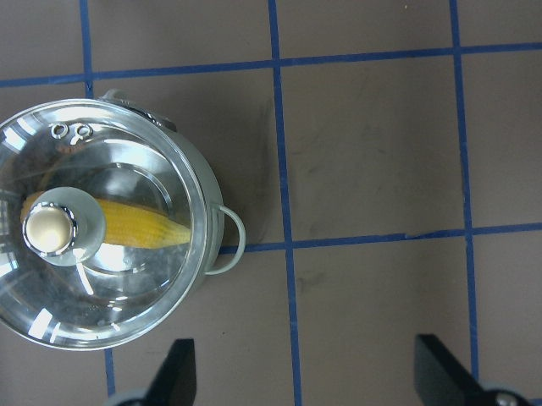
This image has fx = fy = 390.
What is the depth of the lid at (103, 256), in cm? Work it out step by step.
Real size ≈ 23.0 cm
Edges: (103, 101), (103, 348)
Apparent size = 348 - 101 = 247 px
Depth = focal length * real size / apparent size = 390 * 23.0 / 247 = 36.3 cm
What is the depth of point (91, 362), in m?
0.507
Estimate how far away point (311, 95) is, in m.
0.500
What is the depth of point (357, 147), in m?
0.502
